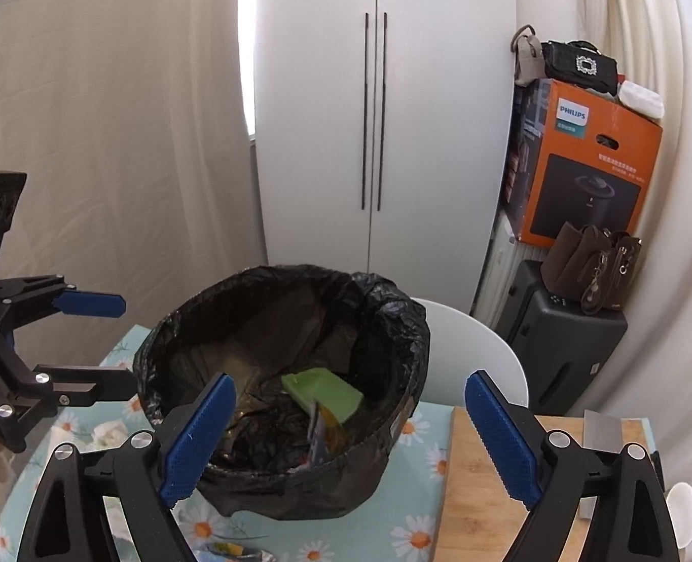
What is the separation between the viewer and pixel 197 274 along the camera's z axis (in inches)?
39.31

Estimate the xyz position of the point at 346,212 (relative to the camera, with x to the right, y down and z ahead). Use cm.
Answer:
(0.0, -28.2, 126.7)

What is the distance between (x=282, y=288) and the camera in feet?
1.147

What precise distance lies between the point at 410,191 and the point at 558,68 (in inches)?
28.58

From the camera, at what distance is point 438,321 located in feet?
1.519

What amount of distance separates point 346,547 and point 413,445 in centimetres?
15.6

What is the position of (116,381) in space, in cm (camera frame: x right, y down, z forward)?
(-10.6, 4.6, 11.1)

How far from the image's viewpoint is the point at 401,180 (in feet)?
3.709

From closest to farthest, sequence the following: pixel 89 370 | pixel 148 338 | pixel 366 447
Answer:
pixel 89 370, pixel 366 447, pixel 148 338

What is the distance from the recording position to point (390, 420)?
7.38 inches

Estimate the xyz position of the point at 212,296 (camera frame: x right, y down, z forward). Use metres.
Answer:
(-0.144, 0.016, 0.316)

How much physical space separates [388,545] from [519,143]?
1.168 m

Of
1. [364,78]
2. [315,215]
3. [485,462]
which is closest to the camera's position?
[485,462]

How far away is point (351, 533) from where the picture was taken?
255 mm

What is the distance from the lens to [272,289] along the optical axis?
13.76 inches

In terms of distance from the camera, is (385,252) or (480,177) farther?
(385,252)

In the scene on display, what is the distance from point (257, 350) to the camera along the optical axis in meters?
0.385

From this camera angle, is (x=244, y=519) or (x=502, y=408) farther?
(x=244, y=519)

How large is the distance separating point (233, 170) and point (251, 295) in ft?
3.051

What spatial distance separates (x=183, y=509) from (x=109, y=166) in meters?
0.730

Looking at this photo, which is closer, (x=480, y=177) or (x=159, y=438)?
(x=159, y=438)

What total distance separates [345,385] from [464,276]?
106.3 centimetres

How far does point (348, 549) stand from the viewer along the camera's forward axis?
238 mm
